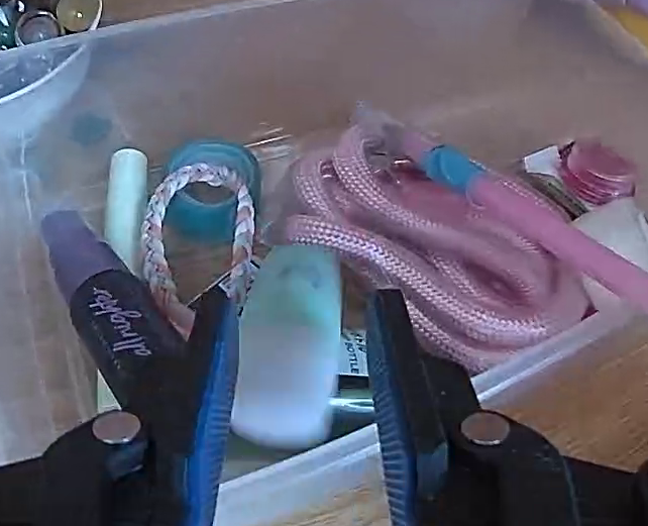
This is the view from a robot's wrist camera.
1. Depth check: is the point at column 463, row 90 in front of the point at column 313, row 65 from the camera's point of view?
no
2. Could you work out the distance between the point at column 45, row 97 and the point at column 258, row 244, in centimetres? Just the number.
9.6
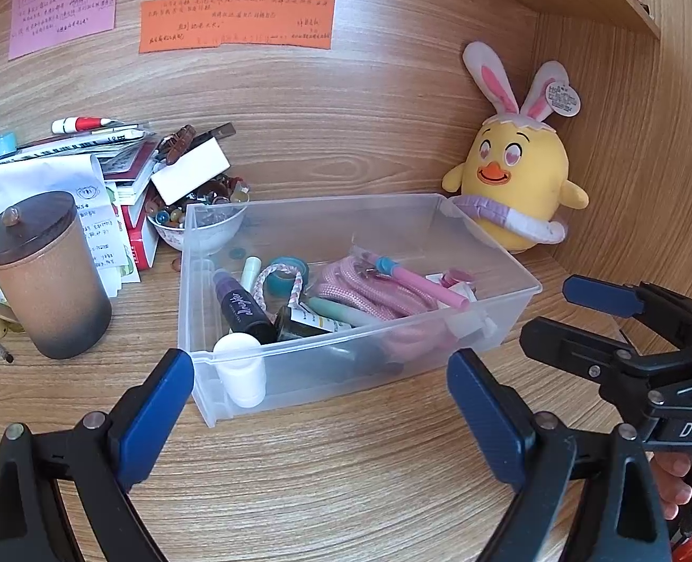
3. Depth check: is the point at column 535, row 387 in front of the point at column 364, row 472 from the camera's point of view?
no
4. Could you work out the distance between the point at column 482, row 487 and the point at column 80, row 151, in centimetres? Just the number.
37.3
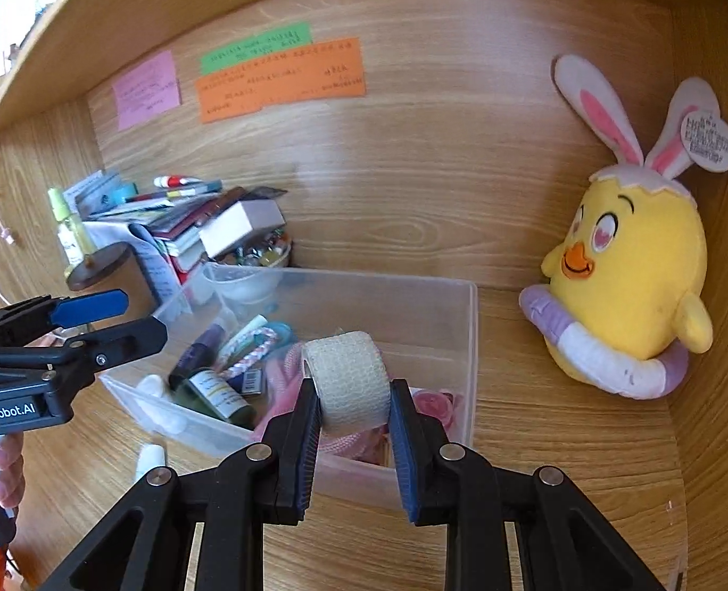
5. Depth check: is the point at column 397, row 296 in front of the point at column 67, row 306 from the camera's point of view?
no
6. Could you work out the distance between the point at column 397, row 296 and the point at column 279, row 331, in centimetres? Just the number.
11.4
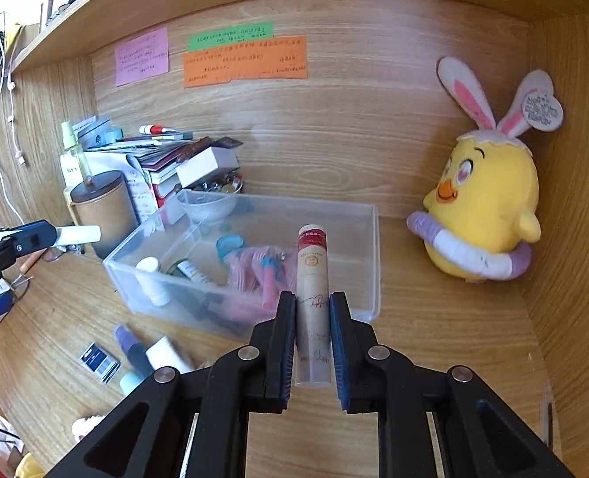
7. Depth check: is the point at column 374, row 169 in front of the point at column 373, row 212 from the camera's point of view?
no
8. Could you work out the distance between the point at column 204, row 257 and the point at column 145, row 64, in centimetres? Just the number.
36.9
